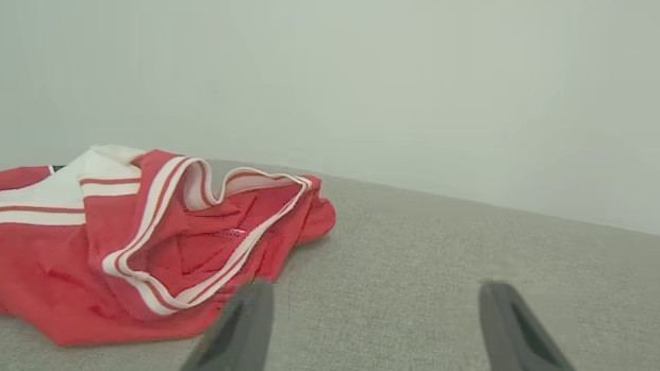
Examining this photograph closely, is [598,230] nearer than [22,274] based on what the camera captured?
No

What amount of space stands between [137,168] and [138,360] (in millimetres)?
132

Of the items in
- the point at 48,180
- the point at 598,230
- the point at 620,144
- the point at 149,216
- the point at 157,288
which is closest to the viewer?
the point at 157,288

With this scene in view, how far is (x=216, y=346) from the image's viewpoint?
8.7cm

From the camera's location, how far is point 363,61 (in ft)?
2.27

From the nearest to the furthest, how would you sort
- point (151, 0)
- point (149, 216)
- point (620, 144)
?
point (149, 216) < point (620, 144) < point (151, 0)

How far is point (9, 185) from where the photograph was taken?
0.38 metres

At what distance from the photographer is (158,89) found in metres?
0.76

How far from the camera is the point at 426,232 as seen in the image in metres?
0.42

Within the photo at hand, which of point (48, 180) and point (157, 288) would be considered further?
point (48, 180)

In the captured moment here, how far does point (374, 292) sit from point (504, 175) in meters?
0.43

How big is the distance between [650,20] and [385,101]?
0.32m

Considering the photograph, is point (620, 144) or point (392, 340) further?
point (620, 144)

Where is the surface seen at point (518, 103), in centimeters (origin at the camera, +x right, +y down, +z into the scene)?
(23.9, -10.2, 66.6)

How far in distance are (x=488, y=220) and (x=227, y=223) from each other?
9.09 inches

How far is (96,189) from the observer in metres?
0.32

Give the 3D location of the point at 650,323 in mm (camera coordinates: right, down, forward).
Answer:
(210, 88, 315)

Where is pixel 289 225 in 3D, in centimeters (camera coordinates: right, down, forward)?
(-2.7, 2.8, 35.3)

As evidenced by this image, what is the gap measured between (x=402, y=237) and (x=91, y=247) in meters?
0.22

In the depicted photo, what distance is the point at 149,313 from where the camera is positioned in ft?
0.91

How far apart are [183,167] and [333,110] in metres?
0.40

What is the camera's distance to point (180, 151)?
780mm

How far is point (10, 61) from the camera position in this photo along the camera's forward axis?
0.80 meters
